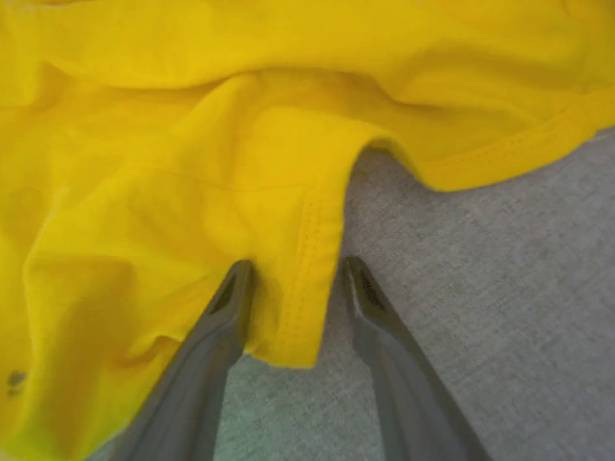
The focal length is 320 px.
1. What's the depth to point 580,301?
8 cm
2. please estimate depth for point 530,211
9 cm
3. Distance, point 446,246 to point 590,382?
5 cm
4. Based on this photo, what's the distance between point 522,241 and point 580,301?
2 cm
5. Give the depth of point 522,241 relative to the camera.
9 cm
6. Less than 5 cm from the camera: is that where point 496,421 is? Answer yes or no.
No
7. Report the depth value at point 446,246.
9 cm
